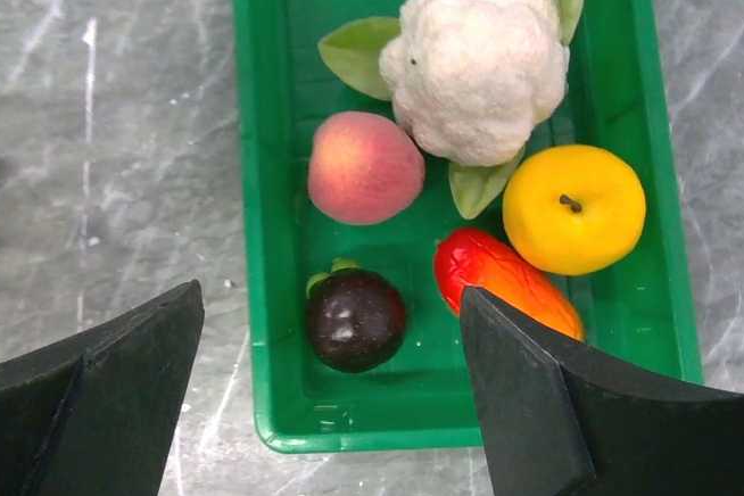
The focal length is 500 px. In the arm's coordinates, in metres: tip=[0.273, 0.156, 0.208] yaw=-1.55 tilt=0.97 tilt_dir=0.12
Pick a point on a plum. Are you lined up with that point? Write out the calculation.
Plum: at (353, 319)
Where the gripper would land if lowered straight down: (378, 288)
Offset right in the image ≈ -0.013 m
Offset up in the image ≈ -0.018 m
Image right, in the arm's axes = (cos(yaw), sin(yaw)) = (cos(-1.55), sin(-1.55)) = (0.021, -1.000)
Image up, in the arm's axes = (-sin(yaw), cos(yaw)) = (1.000, 0.021)
Move = offset right × image right + offset up × image up = -0.013 × (0.021, -1.000) + (-0.018) × (1.000, 0.021) = (-0.018, 0.013) m
Target = tip + move = (0.273, 0.156) + (-0.018, 0.013) = (0.255, 0.169) m
Distance to move = √((-0.018)² + 0.013²) = 0.022 m
Lined up (within 0.02 m)? 0.022 ≥ 0.02, so no
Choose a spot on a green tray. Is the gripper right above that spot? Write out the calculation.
Green tray: at (257, 190)
Where the gripper would land if lowered straight down: (378, 288)
Offset right in the image ≈ -0.071 m
Offset up in the image ≈ 0.057 m
Image right, in the arm's axes = (cos(yaw), sin(yaw)) = (cos(-1.55), sin(-1.55)) = (0.021, -1.000)
Image up, in the arm's axes = (-sin(yaw), cos(yaw)) = (1.000, 0.021)
Move = offset right × image right + offset up × image up = -0.071 × (0.021, -1.000) + 0.057 × (1.000, 0.021) = (0.056, 0.072) m
Target = tip + move = (0.273, 0.156) + (0.056, 0.072) = (0.329, 0.228) m
Distance to move = √(0.056² + 0.072²) = 0.091 m
Lined up (within 0.02 m)? 0.091 ≥ 0.02, so no
